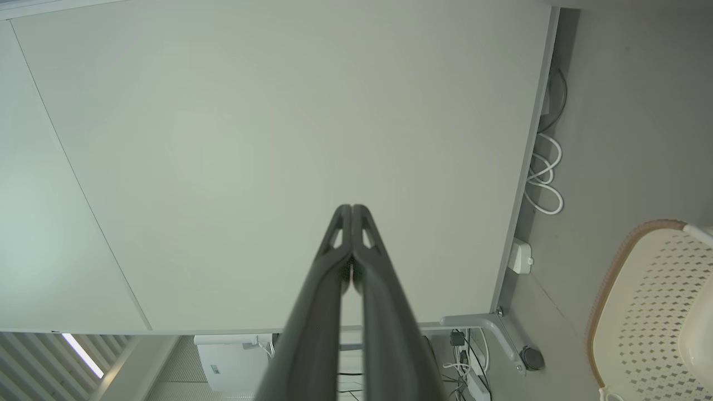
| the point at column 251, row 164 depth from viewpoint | 26.3 inches |
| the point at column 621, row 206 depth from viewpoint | 19.7 inches |
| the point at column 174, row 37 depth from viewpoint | 21.4 inches |
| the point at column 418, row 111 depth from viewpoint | 24.5 inches |
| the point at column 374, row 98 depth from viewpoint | 23.9 inches |
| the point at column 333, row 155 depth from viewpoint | 26.2 inches |
